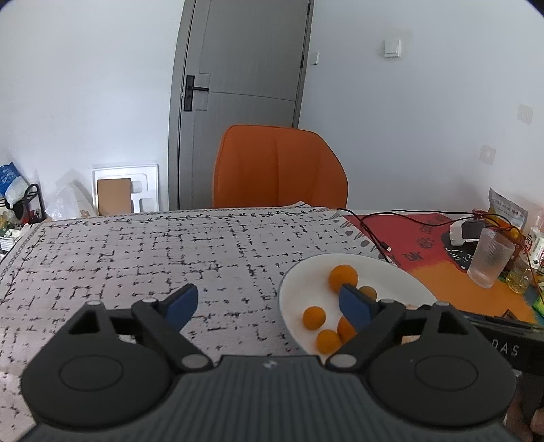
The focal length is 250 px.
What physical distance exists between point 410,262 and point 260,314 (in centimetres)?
31.7

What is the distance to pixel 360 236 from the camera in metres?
0.460

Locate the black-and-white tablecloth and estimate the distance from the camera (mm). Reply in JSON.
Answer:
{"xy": [142, 258], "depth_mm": 330}

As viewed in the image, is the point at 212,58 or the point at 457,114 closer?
the point at 457,114

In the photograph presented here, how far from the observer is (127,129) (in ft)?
4.382

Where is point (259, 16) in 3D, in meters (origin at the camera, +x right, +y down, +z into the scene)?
(-0.070, -1.404, 1.251)

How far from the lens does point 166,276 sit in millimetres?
305

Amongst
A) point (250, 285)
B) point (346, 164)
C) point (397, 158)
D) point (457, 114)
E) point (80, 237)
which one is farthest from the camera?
point (346, 164)

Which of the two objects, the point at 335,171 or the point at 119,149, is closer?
the point at 335,171

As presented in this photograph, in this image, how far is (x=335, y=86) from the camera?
4.149ft

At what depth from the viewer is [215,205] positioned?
668mm

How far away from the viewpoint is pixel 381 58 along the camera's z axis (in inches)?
35.50

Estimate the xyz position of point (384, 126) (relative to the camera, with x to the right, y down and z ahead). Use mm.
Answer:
(512, -453, 987)

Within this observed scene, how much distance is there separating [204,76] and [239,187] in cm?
110.7

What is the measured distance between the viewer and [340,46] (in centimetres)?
114.8

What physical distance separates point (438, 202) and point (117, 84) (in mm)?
1796

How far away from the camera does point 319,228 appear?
1.574ft

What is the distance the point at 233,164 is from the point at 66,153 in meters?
1.388

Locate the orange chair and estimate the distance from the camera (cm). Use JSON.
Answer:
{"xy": [279, 169], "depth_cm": 82.2}
